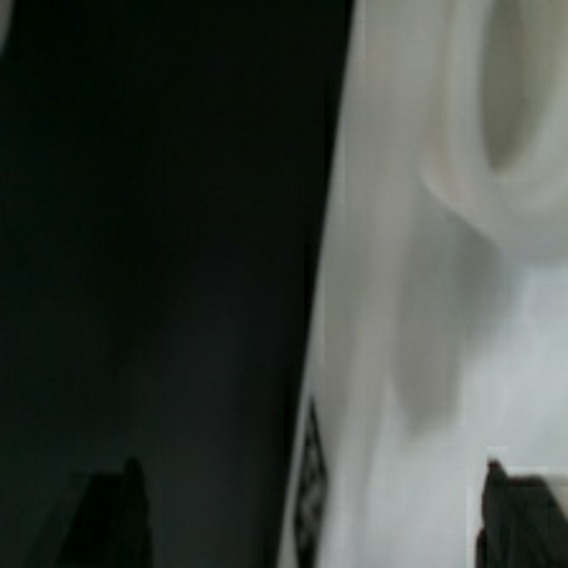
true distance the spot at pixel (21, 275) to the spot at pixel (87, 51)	1.5 inches.
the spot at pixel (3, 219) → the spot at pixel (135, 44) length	1.7 inches.
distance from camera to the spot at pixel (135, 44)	3.8 inches.
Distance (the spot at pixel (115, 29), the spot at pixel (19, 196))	1.4 inches.
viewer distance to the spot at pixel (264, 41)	3.9 inches.
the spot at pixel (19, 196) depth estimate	3.9 inches.
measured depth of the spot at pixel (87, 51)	3.8 inches.
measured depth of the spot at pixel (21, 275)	4.1 inches.
